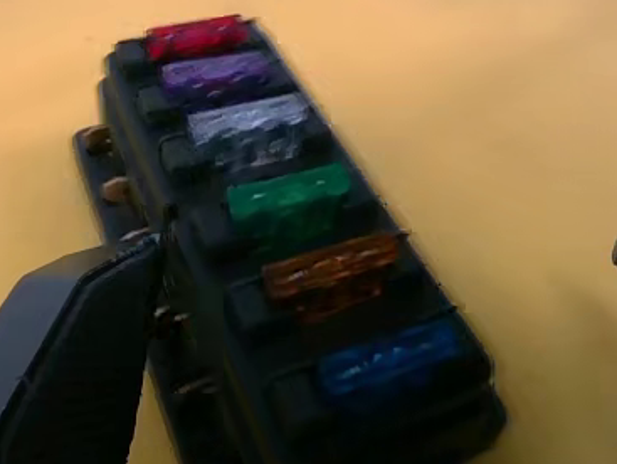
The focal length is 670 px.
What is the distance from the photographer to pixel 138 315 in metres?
0.096

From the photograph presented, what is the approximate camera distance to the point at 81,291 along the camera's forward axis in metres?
0.076

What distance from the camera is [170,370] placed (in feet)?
0.357

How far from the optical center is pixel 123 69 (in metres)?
0.134

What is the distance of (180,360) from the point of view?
0.359 ft

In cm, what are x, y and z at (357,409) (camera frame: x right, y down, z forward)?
(0.7, 2.4, 9.2)

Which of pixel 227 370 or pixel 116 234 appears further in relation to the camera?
pixel 116 234

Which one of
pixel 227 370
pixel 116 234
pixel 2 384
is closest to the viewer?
pixel 2 384

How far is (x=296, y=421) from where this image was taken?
0.282 ft

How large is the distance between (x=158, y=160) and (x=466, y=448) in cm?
7.2

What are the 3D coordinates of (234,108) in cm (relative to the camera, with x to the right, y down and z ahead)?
(-1.4, -2.3, 12.2)

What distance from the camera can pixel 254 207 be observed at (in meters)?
0.104

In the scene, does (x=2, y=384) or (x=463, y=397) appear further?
(x=463, y=397)

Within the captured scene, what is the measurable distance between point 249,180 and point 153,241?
2.0 cm

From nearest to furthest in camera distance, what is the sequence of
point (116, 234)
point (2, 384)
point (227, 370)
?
point (2, 384)
point (227, 370)
point (116, 234)

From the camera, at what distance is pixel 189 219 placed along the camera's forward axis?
4.24 inches

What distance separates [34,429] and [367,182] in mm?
69

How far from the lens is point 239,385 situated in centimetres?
9.0

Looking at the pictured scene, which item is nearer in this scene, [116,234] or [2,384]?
[2,384]

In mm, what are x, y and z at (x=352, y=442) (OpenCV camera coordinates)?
(6, 29, 91)

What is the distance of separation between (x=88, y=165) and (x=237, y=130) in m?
0.050
